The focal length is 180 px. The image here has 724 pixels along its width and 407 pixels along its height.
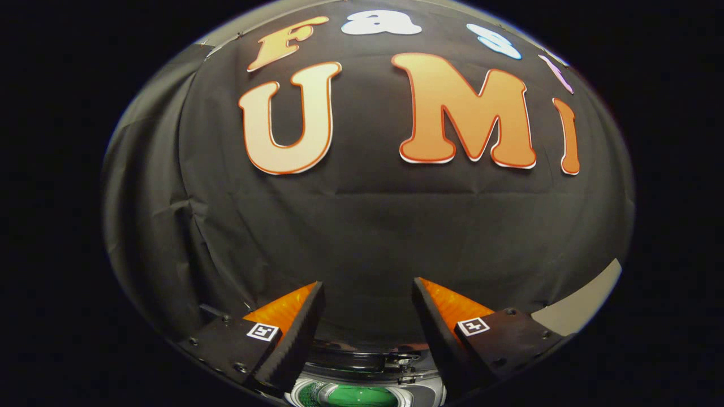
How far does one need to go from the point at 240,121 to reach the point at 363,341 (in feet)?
3.837

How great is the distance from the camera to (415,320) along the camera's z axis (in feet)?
1.766

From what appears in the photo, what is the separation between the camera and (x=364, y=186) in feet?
1.371

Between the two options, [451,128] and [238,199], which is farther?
[238,199]

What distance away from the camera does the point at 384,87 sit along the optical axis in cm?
33.3

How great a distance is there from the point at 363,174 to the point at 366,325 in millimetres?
669

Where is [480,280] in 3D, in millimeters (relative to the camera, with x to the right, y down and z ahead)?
(360, 271, 448)

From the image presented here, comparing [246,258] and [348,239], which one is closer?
[348,239]

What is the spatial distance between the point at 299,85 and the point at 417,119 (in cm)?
32.1

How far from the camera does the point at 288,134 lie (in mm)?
398

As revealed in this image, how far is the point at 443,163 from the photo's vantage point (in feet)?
1.221

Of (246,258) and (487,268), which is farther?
(246,258)

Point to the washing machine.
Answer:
[362, 378]

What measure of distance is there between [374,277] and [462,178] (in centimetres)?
39.0

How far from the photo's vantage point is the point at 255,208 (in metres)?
0.496

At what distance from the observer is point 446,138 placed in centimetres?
35.1

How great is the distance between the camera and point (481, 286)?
17.87 inches

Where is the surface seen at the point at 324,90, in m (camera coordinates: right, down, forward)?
(-0.103, -0.324, 0.349)
